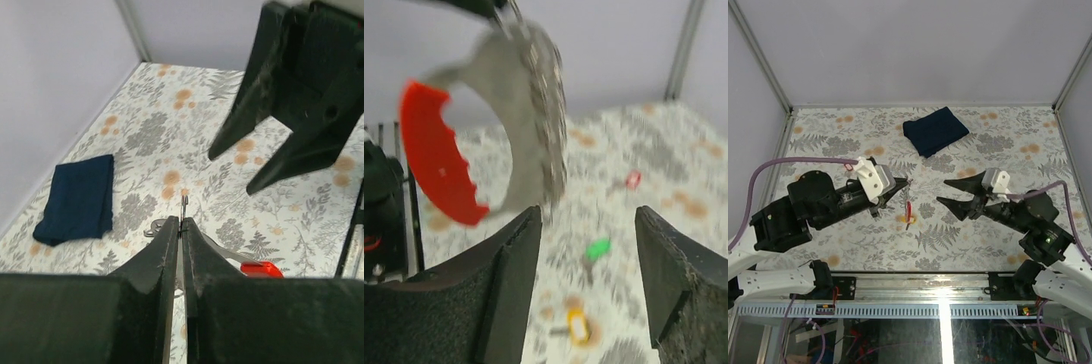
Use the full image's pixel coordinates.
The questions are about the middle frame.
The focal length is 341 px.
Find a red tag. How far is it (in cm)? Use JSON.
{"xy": [431, 162], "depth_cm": 15.7}
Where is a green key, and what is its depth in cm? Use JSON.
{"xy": [598, 248], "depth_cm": 54.0}
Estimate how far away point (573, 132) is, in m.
0.79
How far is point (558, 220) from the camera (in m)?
0.58
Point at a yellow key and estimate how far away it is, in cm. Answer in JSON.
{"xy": [578, 327], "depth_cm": 43.9}
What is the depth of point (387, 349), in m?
0.04
